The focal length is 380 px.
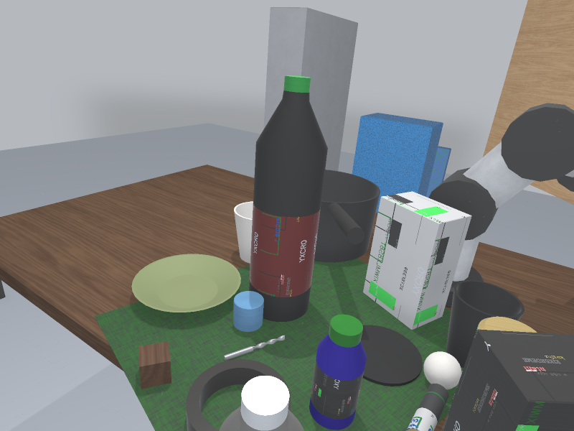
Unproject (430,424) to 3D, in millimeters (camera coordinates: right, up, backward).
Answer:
(137, -200, -359)

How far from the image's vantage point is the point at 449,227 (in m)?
0.47

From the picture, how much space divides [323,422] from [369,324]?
0.588ft

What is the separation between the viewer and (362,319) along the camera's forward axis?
0.53 m

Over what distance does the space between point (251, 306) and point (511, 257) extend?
0.56 metres

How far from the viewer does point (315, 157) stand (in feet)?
1.41

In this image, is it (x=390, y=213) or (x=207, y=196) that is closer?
(x=390, y=213)

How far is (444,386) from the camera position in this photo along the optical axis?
409 mm

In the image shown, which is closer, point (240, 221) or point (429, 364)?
point (429, 364)

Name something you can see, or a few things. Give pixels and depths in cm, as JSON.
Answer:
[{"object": "block", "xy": [154, 365], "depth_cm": 38.7}, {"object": "bottle", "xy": [287, 204], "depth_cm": 44.3}, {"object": "plate", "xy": [186, 283], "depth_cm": 56.9}]

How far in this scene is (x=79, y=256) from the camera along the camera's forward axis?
625 millimetres

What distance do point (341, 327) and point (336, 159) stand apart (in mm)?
2134

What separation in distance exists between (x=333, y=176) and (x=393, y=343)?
0.41 m

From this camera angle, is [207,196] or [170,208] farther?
[207,196]

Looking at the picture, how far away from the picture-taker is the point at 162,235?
0.71 metres

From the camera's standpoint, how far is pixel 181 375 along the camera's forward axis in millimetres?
414

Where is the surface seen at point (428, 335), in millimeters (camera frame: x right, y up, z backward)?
(192, -162, -508)

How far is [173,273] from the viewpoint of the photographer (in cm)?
58.6
